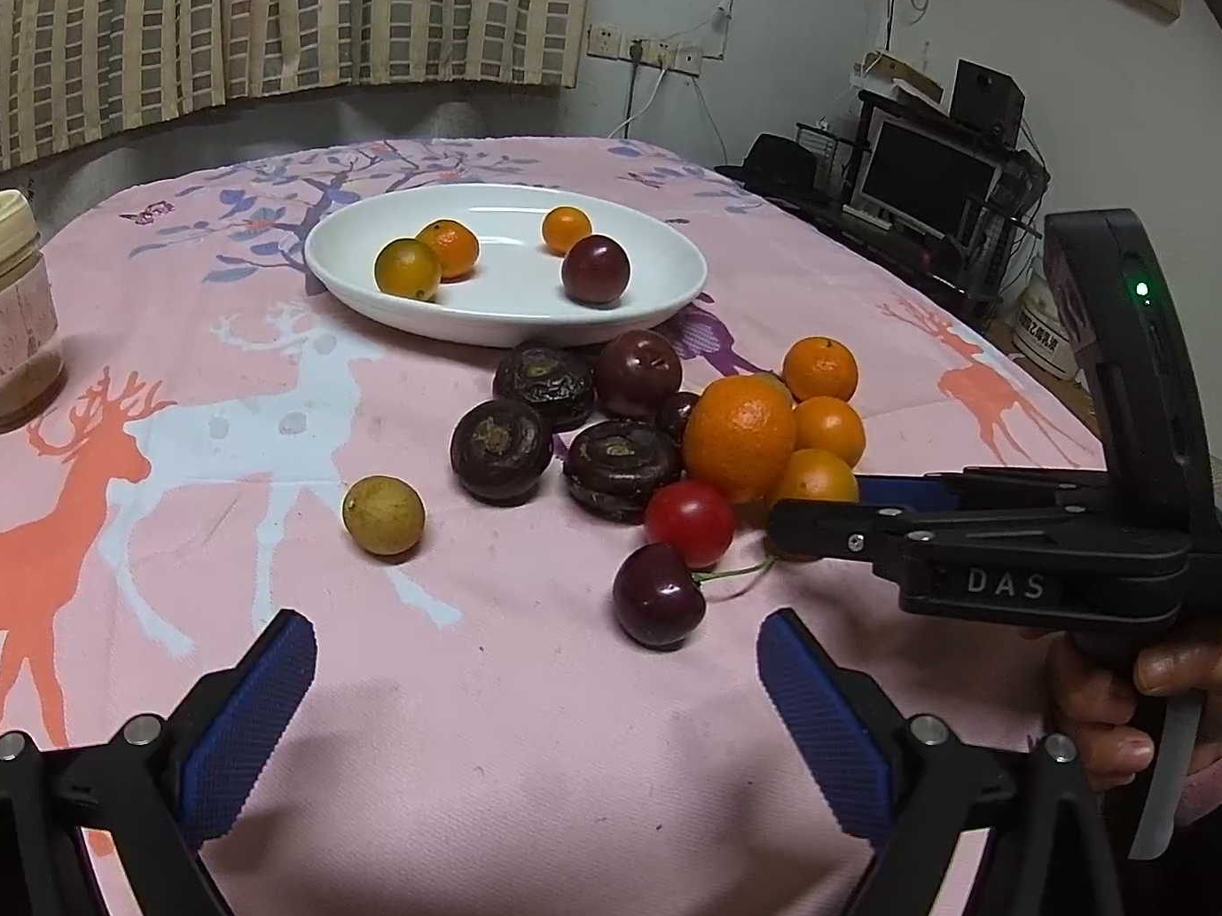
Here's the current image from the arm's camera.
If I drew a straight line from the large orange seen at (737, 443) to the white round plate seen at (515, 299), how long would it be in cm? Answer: approx. 19 cm
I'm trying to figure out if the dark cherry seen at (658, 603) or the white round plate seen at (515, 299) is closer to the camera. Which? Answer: the dark cherry
